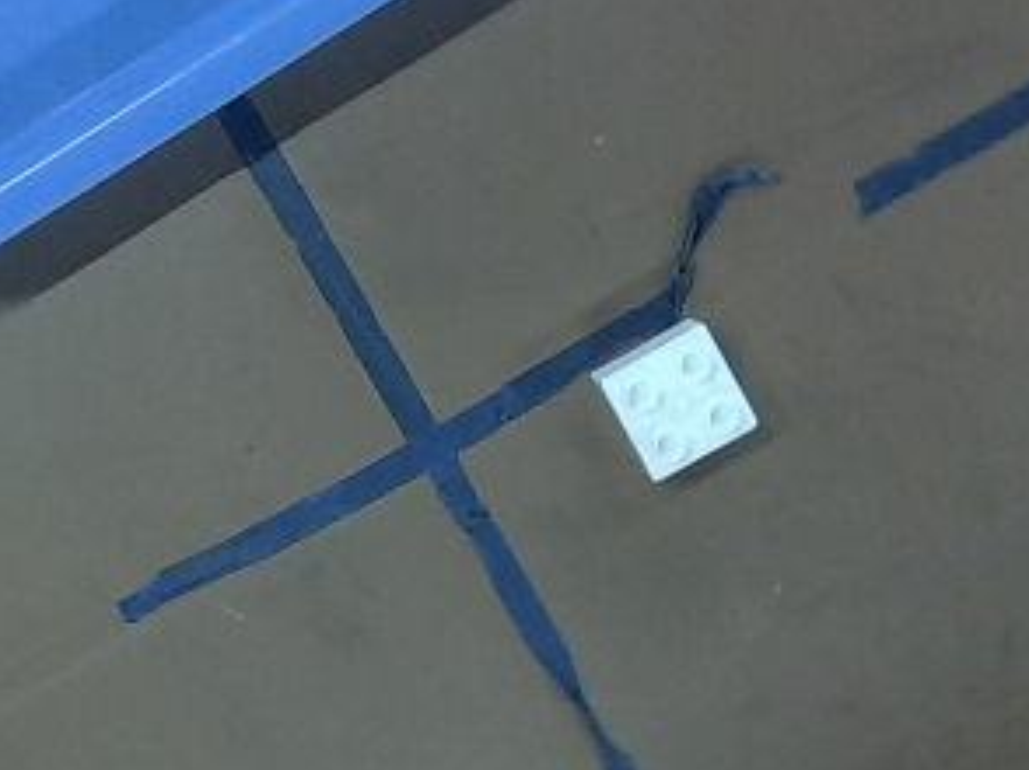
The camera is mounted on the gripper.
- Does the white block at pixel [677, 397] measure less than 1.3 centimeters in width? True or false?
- false
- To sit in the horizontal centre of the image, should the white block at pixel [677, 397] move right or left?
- left
